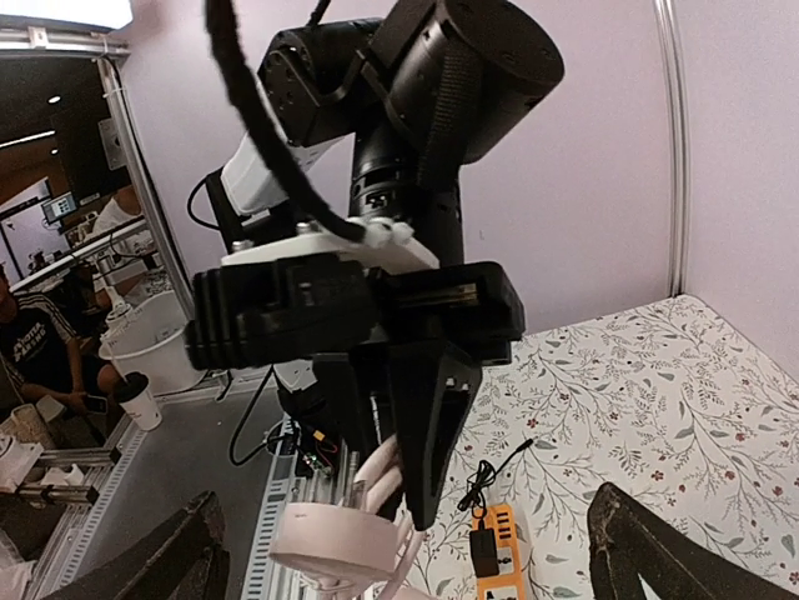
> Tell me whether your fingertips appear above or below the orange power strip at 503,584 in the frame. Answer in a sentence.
The fingertips appear above the orange power strip at 503,584 in the frame.
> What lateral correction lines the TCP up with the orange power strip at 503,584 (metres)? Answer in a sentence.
The TCP must translate sideways to align with the orange power strip at 503,584, by 0.105 metres to the right.
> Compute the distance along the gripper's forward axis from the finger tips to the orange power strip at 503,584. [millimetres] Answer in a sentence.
The remaining forward travel before the fingers are even with the orange power strip at 503,584 is 144 millimetres.
